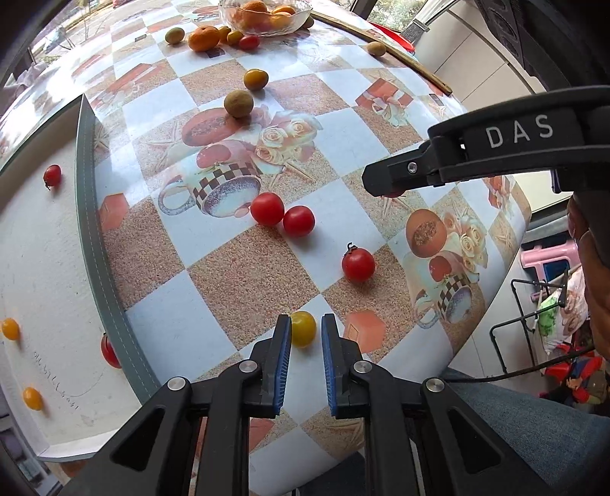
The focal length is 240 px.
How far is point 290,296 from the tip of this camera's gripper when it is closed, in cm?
2.4

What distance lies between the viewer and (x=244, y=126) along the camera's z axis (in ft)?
0.540

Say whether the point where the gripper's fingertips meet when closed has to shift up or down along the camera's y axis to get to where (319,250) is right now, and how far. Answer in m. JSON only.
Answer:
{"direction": "up", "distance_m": 0.042}

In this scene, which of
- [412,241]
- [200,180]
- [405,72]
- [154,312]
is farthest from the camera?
[405,72]

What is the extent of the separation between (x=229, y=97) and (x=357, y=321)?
7.63 inches

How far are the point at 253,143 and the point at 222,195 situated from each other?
50 mm

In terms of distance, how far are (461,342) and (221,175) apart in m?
0.239

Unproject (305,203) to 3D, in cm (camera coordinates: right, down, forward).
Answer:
(-0.1, -4.1, 16.4)

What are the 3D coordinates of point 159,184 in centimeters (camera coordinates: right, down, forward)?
(-10.7, -5.5, 13.9)

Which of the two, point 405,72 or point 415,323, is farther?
point 405,72

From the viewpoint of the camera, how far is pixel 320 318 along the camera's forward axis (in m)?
0.150

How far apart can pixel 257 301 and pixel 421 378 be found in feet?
0.453

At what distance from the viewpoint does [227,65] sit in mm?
174

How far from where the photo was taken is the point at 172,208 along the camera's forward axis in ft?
0.458

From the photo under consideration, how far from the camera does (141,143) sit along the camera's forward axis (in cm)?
14.0

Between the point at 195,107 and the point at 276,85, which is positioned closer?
the point at 195,107

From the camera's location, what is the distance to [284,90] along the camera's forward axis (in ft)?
0.600

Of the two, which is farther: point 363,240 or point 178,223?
point 363,240

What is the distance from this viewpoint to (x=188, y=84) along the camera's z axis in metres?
0.160

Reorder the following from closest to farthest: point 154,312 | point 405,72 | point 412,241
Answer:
point 154,312 < point 412,241 < point 405,72

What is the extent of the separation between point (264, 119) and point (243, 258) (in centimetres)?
12.0

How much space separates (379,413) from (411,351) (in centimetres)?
11.9

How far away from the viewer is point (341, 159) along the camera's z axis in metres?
0.179

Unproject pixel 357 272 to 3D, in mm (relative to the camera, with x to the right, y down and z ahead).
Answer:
(32, 7, 147)

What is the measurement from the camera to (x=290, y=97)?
182 millimetres

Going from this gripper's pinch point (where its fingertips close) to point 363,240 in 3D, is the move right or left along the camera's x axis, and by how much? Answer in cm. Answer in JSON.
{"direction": "right", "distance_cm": 4.2}

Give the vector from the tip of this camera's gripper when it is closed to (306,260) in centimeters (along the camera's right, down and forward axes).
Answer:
(-0.1, -3.5, 2.5)
